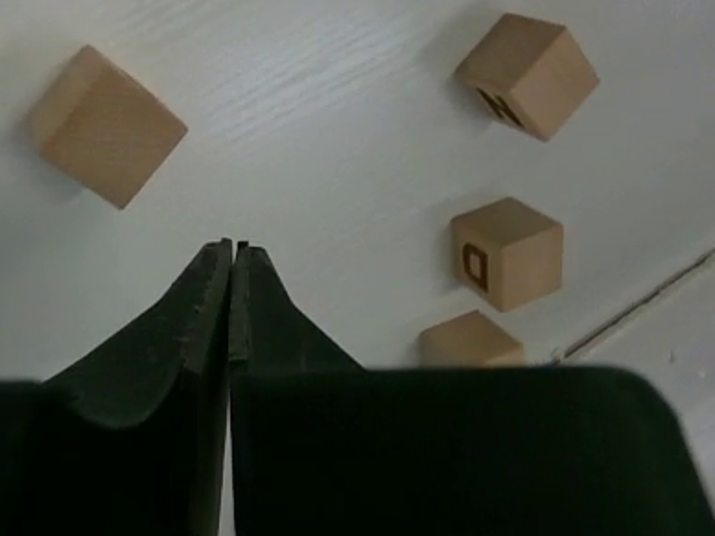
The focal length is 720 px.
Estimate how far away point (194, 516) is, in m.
0.064
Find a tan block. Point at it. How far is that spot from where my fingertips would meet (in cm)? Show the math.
Where the fingertips would meet: pixel (232, 256), depth ≈ 14.9 cm
Tan block: pixel (100, 128), depth ≈ 19.0 cm
Ahead = object depth - fingertip depth = 19.0 - 14.9 = 4.1 cm
Right of the fingertips ≈ -3.6 cm
Down from the fingertips ≈ -2.9 cm
Distance = √(ahead² + right² + down²) = √(4.1² + (-3.6)² + (-2.9)²) = 6.2 cm
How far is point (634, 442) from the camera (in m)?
0.033
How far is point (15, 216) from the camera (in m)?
0.219
